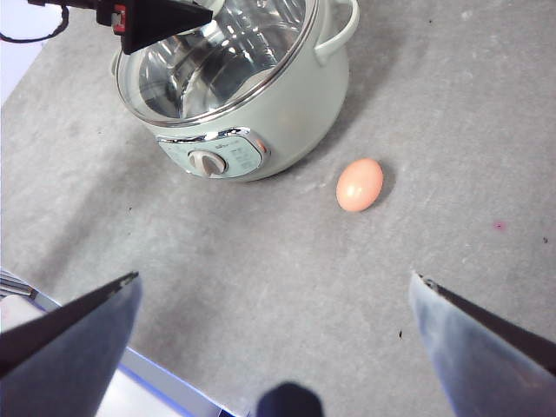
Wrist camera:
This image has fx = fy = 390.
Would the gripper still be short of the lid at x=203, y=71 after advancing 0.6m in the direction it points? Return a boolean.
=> false
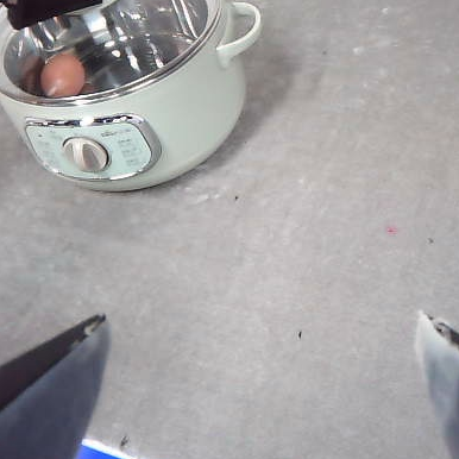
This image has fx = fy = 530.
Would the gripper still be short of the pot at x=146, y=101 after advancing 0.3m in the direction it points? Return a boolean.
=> true
